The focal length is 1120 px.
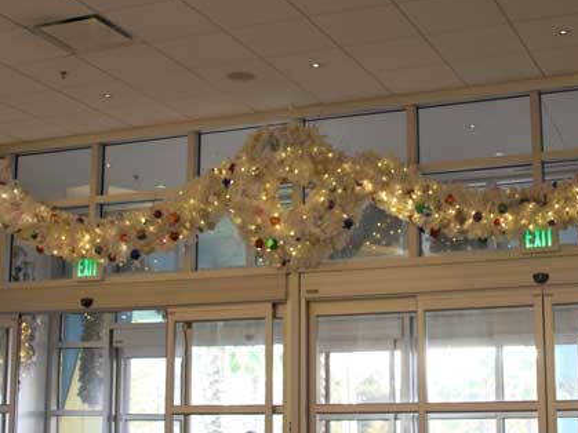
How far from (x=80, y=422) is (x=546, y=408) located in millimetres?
6786

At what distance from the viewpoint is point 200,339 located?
9.09 metres

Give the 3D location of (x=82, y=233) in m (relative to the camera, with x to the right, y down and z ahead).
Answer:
(-1.75, 0.15, 9.52)

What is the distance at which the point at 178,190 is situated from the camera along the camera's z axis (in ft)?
30.2

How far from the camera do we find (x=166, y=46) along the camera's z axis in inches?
297

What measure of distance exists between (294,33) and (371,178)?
1558 mm

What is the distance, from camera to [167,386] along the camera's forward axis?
9.06m

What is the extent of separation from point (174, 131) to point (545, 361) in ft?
12.2

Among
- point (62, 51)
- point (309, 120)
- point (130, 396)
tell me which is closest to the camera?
point (62, 51)

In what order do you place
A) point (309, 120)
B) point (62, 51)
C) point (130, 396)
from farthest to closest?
1. point (130, 396)
2. point (309, 120)
3. point (62, 51)

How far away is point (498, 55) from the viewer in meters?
7.70

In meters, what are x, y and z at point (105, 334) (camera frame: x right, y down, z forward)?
(-2.09, 1.35, 12.84)

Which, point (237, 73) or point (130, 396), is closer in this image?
point (237, 73)

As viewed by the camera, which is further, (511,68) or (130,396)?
(130,396)

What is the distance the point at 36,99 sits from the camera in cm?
886

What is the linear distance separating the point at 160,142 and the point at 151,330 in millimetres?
3471

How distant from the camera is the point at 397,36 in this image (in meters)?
7.32

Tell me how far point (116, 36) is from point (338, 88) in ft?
6.35

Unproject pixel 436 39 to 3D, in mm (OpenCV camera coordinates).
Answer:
(979, -1175, 7376)

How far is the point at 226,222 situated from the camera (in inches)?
365

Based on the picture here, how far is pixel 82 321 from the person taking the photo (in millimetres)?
13090

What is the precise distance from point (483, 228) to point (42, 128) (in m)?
4.05
